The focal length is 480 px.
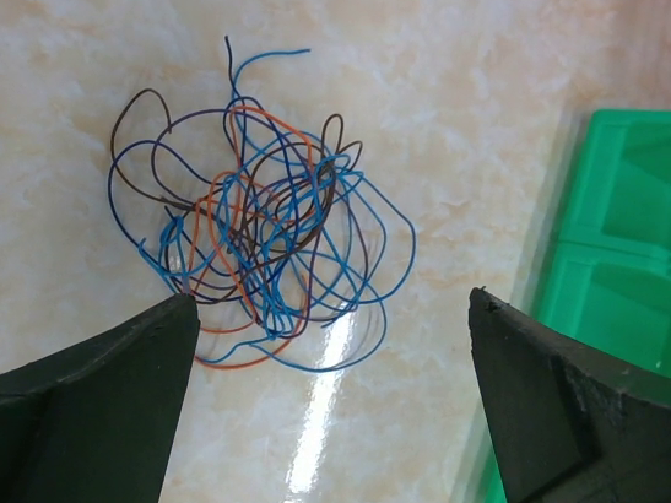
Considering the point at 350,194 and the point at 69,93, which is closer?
the point at 69,93

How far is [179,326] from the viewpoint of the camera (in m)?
0.131

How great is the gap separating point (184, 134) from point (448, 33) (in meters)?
0.227

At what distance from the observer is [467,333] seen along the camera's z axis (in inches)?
15.23

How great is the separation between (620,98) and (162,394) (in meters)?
0.493

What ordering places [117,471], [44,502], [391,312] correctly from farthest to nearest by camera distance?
[391,312] > [117,471] > [44,502]

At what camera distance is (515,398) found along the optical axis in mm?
110

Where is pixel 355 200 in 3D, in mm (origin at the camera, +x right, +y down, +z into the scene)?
(14, -37, 352)

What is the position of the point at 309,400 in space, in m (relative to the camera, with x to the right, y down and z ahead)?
(-0.018, 0.105, 0.338)

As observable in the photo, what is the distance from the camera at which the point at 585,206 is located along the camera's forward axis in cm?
38.6

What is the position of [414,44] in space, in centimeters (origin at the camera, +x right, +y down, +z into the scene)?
(6.2, -16.2, 37.2)

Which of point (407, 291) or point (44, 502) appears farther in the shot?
point (407, 291)

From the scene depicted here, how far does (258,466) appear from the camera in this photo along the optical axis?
32.5 cm

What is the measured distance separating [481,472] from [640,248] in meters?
0.214

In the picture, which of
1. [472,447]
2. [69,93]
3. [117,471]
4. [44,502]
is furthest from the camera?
[472,447]

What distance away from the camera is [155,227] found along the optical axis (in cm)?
30.1

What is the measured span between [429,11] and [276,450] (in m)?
0.351

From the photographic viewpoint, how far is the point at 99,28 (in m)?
0.290

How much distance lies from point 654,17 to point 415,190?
0.332 m

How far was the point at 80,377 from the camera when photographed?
0.082 meters

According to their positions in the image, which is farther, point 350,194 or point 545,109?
point 545,109

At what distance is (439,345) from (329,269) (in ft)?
0.361

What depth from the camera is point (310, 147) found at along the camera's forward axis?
337mm
